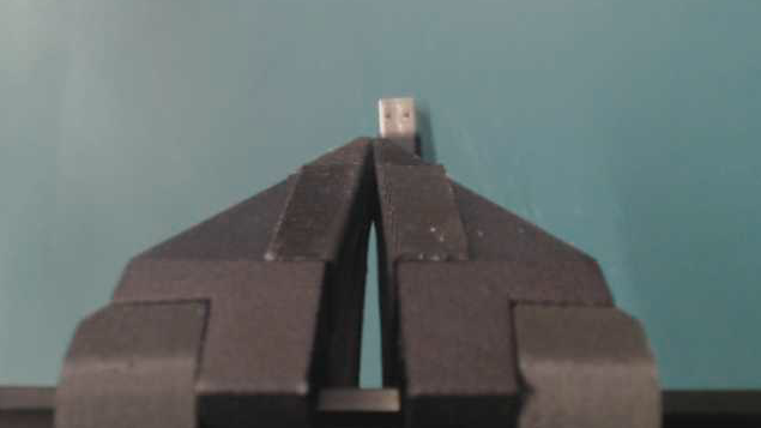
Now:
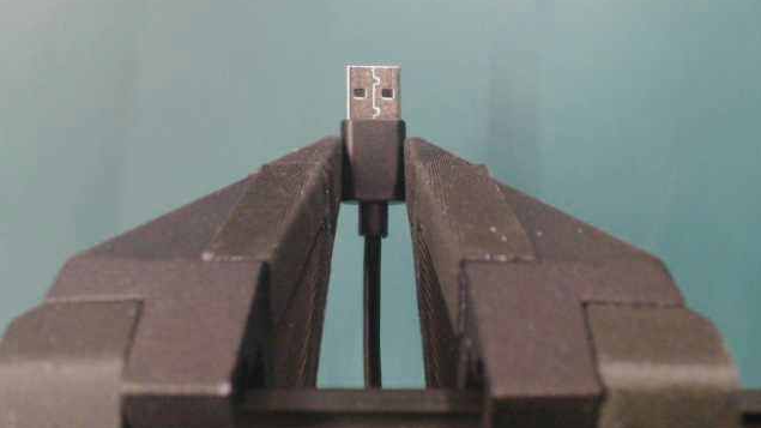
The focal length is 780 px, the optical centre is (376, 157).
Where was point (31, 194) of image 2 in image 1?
[129, 41]
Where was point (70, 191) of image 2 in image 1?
[154, 33]
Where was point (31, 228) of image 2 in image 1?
[132, 61]
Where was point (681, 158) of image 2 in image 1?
out of view
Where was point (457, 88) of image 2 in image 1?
out of view
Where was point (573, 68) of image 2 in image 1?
out of view
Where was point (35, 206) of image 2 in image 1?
[132, 48]
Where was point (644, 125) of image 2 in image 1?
out of view
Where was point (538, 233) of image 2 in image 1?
on the gripper
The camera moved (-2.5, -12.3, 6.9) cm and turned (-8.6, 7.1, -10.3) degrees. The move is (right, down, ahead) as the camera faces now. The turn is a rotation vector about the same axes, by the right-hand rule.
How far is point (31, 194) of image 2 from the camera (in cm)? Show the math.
In image 1: (129, 41)
Lens distortion: small
Corrected for the turn = (129, 41) rotated by (8.6, -7.1, 10.3) degrees = (44, -147)
Shift in y = -147 − 194 = -341 px
Pixels from centre = -147 − 157 = -304 px
Depth = (focal length × move down − pixels from centre × move ahead) / shift = (780 × (-12.3) − (-304) × 6.9) / (-341) = (-9594 − (-2097.6)) / (-341) = -7496.4 / (-341) = 22.0 cm
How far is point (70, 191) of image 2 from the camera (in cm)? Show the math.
In image 1: (154, 33)
Lens distortion: small
Corrected for the turn = (154, 33) rotated by (8.6, -7.1, 10.3) degrees = (73, -150)
Shift in y = -150 − 191 = -341 px
Pixels from centre = -150 − 157 = -307 px
Depth = (focal length × move down − pixels from centre × move ahead) / shift = (780 × (-12.3) − (-307) × 6.9) / (-341) = (-9594 − (-2118.3)) / (-341) = -7475.7 / (-341) = 21.9 cm
